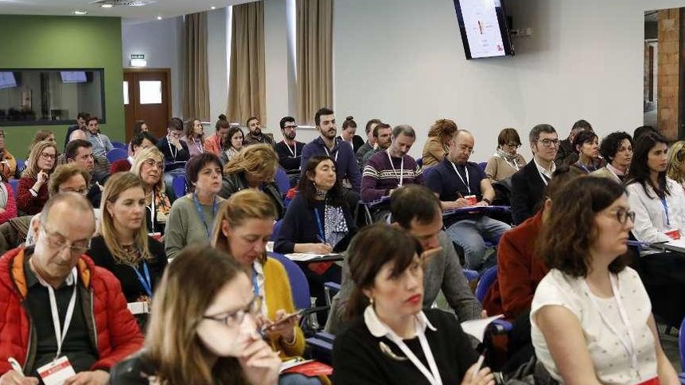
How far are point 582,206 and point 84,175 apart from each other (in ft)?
11.1

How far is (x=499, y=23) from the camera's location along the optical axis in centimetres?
1068

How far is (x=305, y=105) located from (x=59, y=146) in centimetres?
515

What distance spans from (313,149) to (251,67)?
8513 millimetres

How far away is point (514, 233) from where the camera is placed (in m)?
3.73

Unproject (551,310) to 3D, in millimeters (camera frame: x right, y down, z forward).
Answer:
(644, 363, 2706)

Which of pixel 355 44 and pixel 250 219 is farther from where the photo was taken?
pixel 355 44

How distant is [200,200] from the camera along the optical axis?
203 inches

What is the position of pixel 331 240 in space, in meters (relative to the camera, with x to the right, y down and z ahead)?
(-0.07, 0.30, 5.48)

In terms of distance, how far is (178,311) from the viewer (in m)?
1.81

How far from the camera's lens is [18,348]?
294 centimetres

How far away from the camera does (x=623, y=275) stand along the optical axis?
288 centimetres

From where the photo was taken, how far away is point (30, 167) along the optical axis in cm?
713

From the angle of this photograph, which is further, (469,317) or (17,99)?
(17,99)

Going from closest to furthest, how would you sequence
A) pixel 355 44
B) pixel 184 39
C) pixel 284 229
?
pixel 284 229
pixel 355 44
pixel 184 39

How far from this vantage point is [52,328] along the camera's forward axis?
300 centimetres

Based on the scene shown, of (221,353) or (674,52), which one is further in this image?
(674,52)

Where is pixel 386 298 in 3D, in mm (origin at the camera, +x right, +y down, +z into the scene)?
(127, 309, 2562)

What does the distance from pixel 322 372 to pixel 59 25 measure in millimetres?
15045

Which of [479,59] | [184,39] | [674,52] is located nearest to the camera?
[674,52]

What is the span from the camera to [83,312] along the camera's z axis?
9.98 ft

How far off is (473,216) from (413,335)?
4322 mm

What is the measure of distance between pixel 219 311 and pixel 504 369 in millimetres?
1903
